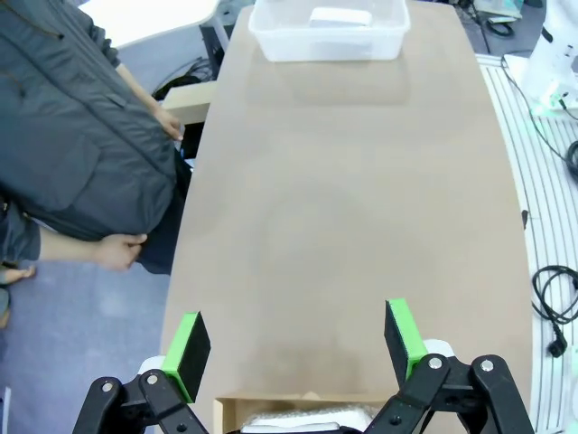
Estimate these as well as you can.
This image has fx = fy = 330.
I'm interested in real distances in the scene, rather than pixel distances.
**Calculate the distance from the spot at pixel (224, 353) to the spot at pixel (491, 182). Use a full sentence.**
As the crow flies, the spot at pixel (224, 353) to the spot at pixel (491, 182) is 0.527 m.

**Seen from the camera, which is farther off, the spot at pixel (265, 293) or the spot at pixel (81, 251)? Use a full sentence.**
Comparing the spot at pixel (265, 293) with the spot at pixel (81, 251), the object at greater depth is the spot at pixel (81, 251).

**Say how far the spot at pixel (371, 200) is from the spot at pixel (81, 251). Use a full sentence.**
Measured point to point, the spot at pixel (371, 200) and the spot at pixel (81, 251) are 0.576 m apart.

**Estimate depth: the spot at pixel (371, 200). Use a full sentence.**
The estimated depth of the spot at pixel (371, 200) from the camera is 0.521 m.

